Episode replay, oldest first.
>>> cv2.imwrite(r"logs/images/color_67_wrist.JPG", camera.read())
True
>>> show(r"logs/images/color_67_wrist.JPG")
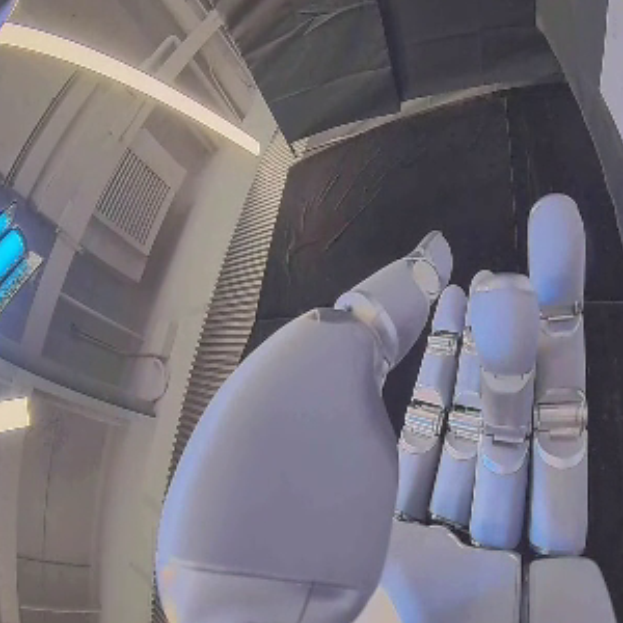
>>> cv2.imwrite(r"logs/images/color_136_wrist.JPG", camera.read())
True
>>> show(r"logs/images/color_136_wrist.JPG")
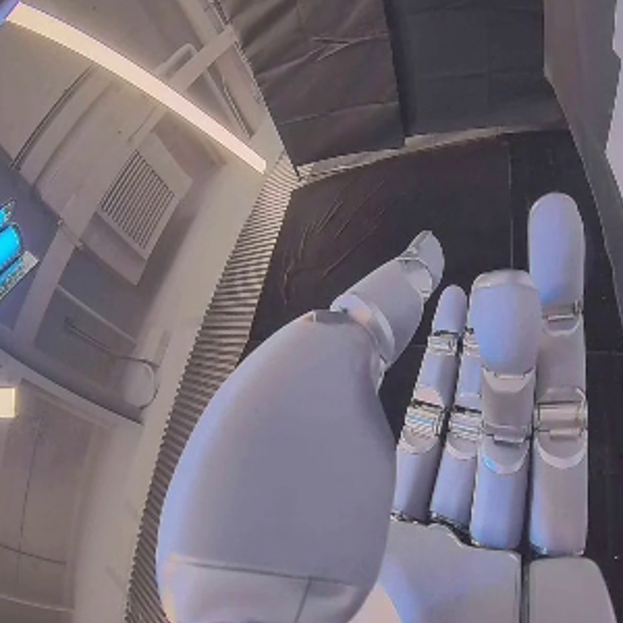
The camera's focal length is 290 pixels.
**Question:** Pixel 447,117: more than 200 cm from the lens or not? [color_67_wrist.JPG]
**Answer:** No

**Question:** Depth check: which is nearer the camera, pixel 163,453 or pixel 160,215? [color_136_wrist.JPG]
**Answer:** Pixel 163,453

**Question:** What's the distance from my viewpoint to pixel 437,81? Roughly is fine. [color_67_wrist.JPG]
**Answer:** Around 101 cm

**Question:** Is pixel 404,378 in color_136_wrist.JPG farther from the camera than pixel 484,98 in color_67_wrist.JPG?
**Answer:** No

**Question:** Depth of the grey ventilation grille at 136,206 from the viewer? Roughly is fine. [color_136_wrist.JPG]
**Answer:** Around 187 cm

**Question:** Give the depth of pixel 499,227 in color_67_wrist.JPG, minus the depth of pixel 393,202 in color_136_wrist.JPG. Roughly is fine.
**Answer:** -39 cm

